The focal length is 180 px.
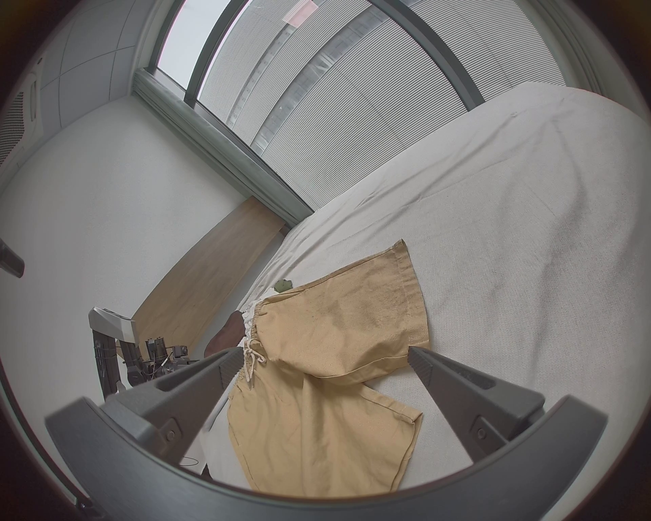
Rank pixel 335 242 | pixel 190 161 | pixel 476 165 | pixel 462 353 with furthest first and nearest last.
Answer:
pixel 190 161 → pixel 335 242 → pixel 476 165 → pixel 462 353

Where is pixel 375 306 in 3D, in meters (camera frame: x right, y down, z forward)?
(0.080, 0.073, 0.272)

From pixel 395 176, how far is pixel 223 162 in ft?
4.394

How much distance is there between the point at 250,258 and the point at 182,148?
124.7 cm

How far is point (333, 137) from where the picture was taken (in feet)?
3.352

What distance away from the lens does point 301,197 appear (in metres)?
1.423

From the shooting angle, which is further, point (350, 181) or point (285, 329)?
point (350, 181)

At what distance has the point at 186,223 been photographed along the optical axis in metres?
1.050

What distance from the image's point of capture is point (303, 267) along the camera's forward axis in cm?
66.1

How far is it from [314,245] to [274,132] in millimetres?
1031

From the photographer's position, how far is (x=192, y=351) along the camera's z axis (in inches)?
30.93

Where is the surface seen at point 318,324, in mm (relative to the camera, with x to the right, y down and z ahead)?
(-13, 128, 348)

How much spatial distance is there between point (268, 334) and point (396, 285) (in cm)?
30.1

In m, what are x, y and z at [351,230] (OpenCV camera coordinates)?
(0.086, -0.099, 0.561)

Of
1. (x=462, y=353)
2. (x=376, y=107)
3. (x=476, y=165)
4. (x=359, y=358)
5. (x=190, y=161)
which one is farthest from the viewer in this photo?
(x=190, y=161)

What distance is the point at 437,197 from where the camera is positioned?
33.4 cm

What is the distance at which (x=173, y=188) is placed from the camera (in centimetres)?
103.1

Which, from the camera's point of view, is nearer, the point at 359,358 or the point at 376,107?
the point at 359,358

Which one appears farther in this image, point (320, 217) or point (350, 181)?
point (350, 181)

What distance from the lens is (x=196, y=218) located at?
43.70 inches

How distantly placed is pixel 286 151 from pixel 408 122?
86.6cm

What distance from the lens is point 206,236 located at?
107.0 centimetres

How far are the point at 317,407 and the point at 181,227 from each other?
53.75 inches
